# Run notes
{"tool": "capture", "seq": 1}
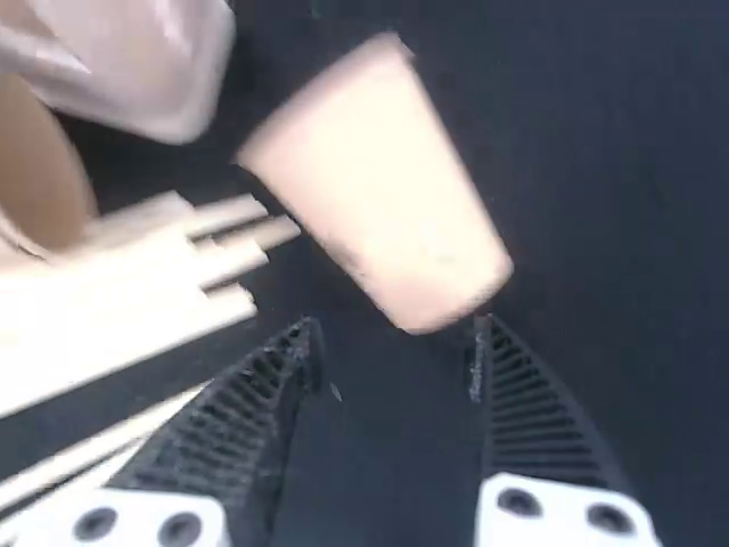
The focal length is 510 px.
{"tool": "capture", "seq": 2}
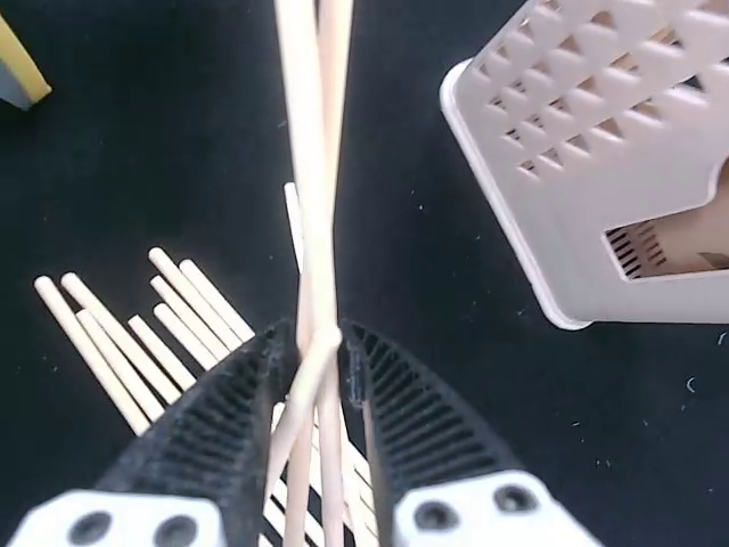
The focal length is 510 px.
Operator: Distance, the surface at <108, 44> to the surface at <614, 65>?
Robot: Around 7.7 inches.
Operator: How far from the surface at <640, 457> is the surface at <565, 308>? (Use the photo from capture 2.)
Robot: My estimate is 3.4 inches.
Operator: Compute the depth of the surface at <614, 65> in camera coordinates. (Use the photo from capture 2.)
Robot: Approximately 6.5 inches.
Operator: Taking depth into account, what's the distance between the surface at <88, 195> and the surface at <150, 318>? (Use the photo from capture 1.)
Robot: About 2.3 inches apart.
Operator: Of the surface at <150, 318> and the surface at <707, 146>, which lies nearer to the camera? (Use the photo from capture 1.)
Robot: Closer: the surface at <150, 318>
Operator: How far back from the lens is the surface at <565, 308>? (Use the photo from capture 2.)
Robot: 10.0 inches, roughly.
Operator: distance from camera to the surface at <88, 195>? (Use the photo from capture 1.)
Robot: Roughly 8.6 inches.
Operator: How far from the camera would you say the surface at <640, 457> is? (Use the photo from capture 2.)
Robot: Somewhere near 10.2 inches.
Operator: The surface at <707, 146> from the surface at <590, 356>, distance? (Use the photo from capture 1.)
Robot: roughly 4.8 inches
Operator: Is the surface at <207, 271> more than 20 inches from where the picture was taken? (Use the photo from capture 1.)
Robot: no
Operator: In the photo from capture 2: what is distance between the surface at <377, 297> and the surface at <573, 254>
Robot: Best guess: 3.5 inches.
